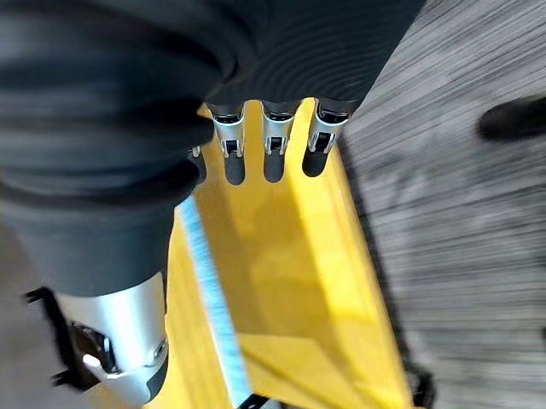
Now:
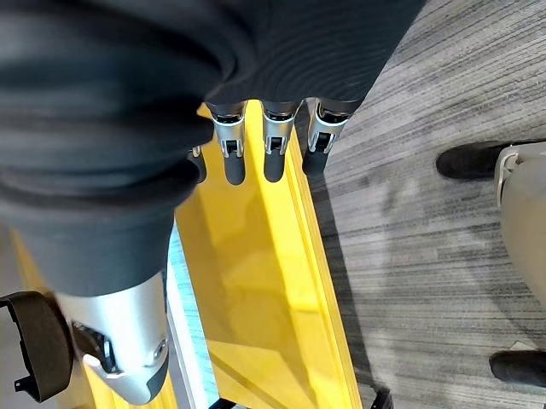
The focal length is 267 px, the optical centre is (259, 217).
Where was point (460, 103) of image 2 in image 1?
[501, 56]
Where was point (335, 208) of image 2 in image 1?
[365, 186]
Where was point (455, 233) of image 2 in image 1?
[502, 199]
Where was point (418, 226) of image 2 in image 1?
[459, 195]
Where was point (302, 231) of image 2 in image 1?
[336, 207]
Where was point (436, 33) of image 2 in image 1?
out of view
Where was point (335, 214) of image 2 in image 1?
[365, 192]
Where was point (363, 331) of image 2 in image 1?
[400, 314]
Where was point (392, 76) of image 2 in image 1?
[421, 35]
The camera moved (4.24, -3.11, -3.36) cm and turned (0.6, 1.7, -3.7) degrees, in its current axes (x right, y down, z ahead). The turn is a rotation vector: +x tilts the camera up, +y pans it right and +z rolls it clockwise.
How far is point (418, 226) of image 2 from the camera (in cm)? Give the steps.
Match in image 1: (459, 195)
Lens distortion: small
Without the rotation = (459, 195) rotated by (-0.6, -1.7, 3.7) degrees = (448, 211)
Disparity in x = 448 - 418 = 30 px
Pixels from centre = 448 - 259 = 189 px
Depth = (focal length * move right - pixels from centre * move ahead) / disparity = (267 * 4.24 - 189 * (-3.36)) / 30 = (1132.08 - (-635.04)) / 30 = 1767.12 / 30 = 58.9 cm
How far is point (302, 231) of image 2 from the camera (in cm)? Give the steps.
Match in image 1: (336, 207)
Lens distortion: small
Without the rotation = (336, 207) rotated by (-0.6, -1.7, 3.7) degrees = (328, 215)
Disparity in x = 328 - 302 = 26 px
Pixels from centre = 328 - 259 = 69 px
Depth = (focal length * move right - pixels from centre * move ahead) / disparity = (267 * 4.24 - 69 * (-3.36)) / 26 = (1132.08 - (-231.84)) / 26 = 1363.92 / 26 = 52.5 cm
